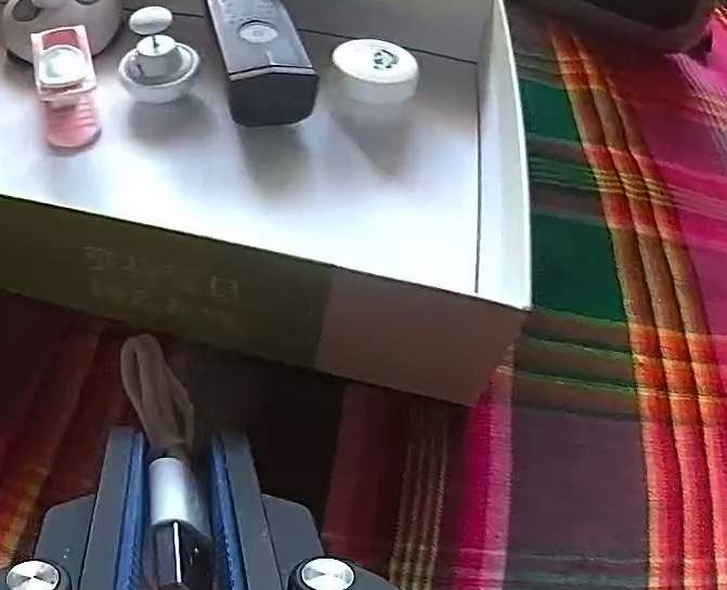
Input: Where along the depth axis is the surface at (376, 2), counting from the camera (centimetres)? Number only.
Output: 22.8
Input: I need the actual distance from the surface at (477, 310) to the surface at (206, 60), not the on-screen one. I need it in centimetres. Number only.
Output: 14.5
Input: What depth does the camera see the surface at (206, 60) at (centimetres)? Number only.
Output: 21.6
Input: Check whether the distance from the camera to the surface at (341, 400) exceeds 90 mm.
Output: Yes
